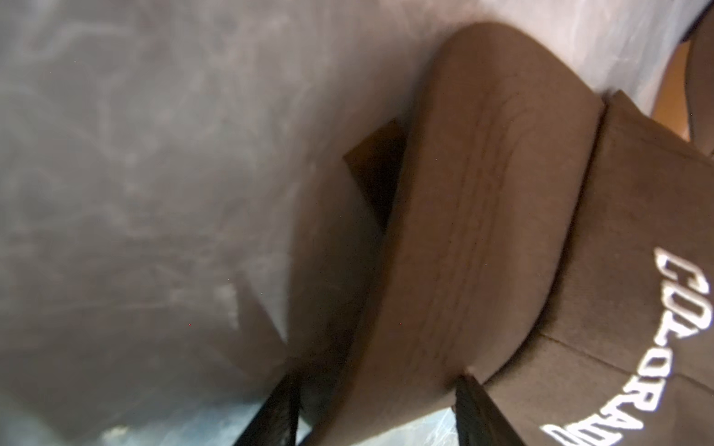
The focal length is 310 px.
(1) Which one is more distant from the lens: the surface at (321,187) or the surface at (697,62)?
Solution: The surface at (697,62).
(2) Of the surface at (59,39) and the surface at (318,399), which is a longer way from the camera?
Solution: The surface at (318,399).
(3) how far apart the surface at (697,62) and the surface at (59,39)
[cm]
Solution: 31.3 centimeters.
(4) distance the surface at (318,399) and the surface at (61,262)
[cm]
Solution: 8.3 centimeters.
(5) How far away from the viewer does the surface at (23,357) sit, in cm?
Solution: 5.5 centimeters.
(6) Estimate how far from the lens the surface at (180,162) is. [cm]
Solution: 5.6 centimeters.
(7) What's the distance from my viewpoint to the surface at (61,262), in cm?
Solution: 5.3 centimeters.
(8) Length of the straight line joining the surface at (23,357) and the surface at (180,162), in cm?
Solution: 3.9 centimeters.
